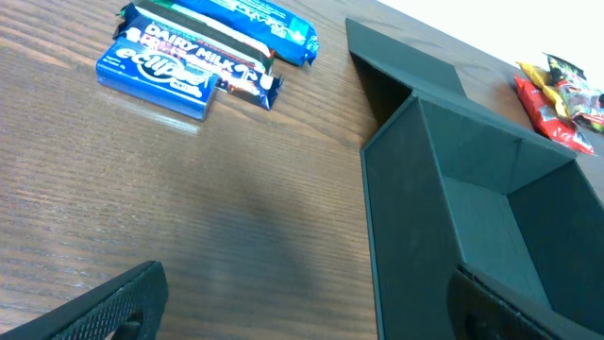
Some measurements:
**Question:** Sideways move to line up with the blue wrapper near (139, 71), please.
**Answer:** 0.119 metres to the left

**Question:** Approach-axis distance from fingertips to the blue wrapper near (139, 71), please.
**Answer:** 0.158 metres

